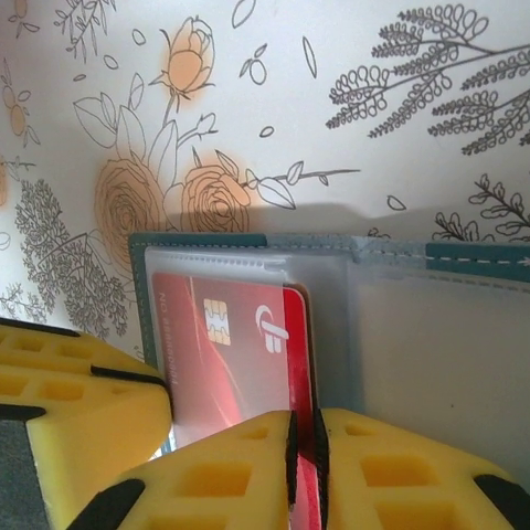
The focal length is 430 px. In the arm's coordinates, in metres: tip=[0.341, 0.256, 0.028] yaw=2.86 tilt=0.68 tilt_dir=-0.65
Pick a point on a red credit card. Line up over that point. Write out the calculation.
Red credit card: at (226, 353)
Spot straight below the gripper: (306, 429)
Offset right in the picture: about -0.022 m
Offset up in the picture: about 0.012 m
Picture right, in the arm's axes = (cos(yaw), sin(yaw)) = (cos(2.86), sin(2.86)) = (-0.961, 0.278)
Picture up, in the arm's axes = (-sin(yaw), cos(yaw)) = (-0.278, -0.961)
Move = offset right * picture right + offset up * picture up = -0.022 * (-0.961, 0.278) + 0.012 * (-0.278, -0.961) = (0.018, -0.018) m
New position = tip + move = (0.341, 0.256) + (0.018, -0.018) = (0.359, 0.238) m
Length of the move = sqrt(0.018^2 + (-0.018)^2) = 0.025 m
Lined up to begin with (within 0.02 m)? 0.025 >= 0.02, so no
